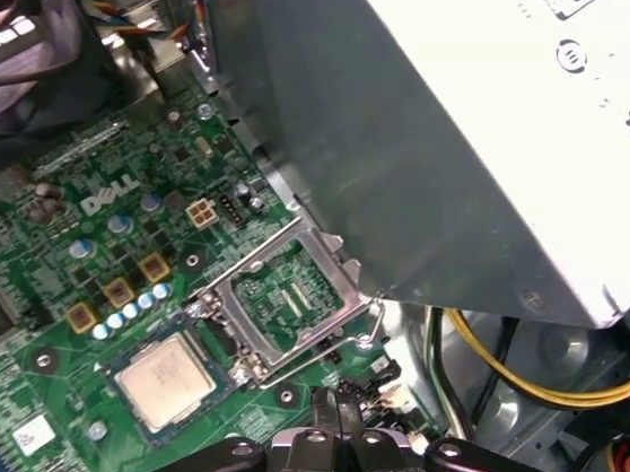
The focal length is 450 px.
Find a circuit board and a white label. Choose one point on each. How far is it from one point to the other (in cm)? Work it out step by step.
Circuit board: pixel (72, 282), depth ≈ 19.6 cm
White label: pixel (36, 433), depth ≈ 18.6 cm
Gap across the image ≈ 6.3 cm
Depth gap = 19.6 − 18.6 = 1.0 cm
Straight-line distance = √(gap across the image² + depth gap²) = √(6.3² + 1.0²) = 6.4 cm
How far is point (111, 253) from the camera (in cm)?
19.9
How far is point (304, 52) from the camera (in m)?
0.112
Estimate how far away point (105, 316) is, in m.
0.194
